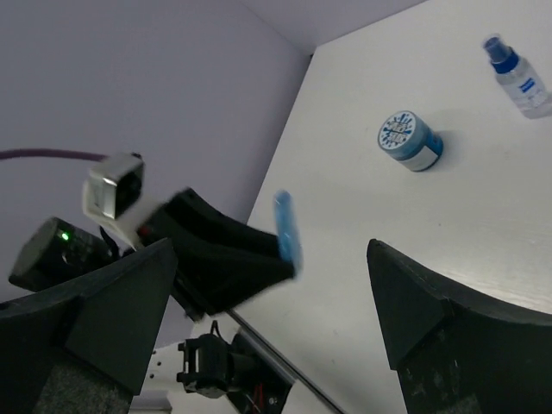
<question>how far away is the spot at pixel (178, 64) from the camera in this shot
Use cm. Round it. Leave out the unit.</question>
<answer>77</answer>
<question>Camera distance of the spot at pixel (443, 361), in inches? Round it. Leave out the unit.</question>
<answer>3</answer>
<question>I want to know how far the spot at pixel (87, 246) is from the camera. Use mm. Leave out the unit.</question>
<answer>293</answer>
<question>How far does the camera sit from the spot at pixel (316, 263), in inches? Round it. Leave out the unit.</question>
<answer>24</answer>
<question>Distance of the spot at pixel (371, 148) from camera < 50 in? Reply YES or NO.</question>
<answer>YES</answer>
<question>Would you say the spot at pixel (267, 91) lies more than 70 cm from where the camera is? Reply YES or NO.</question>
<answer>YES</answer>
